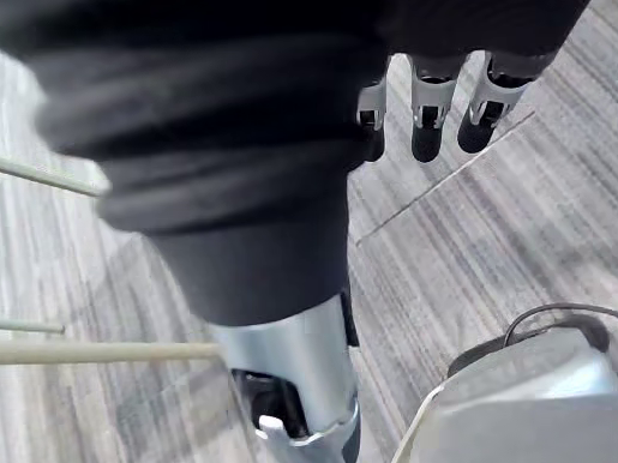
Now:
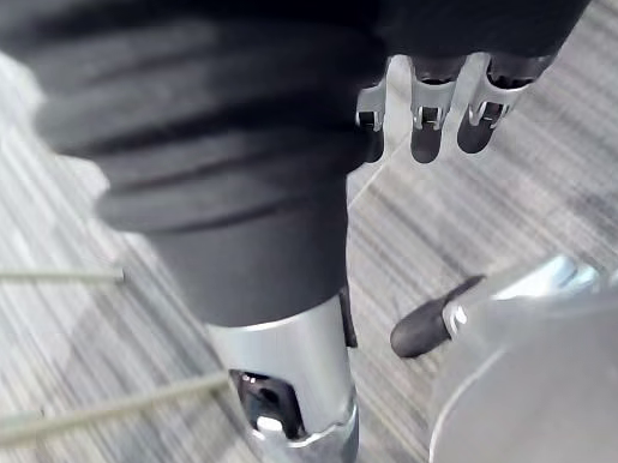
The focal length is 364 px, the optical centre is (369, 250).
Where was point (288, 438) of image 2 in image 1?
on the gripper
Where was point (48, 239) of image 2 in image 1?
hidden
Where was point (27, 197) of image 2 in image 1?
hidden
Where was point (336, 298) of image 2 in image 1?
on the gripper
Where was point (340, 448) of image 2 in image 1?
on the gripper
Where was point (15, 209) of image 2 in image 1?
hidden
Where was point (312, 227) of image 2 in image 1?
on the gripper
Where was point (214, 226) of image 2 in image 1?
on the gripper
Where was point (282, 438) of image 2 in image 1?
on the gripper
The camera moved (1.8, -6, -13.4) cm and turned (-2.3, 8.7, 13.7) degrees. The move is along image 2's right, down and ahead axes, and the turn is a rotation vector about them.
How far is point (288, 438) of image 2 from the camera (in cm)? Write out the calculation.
Same point in image 1: it moves with the camera, so can't triangulate
Depth by eye ≈ 7.4 cm
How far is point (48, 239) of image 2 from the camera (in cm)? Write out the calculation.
Same point in image 1: hidden, so can't triangulate
Depth by eye ≈ 98.3 cm
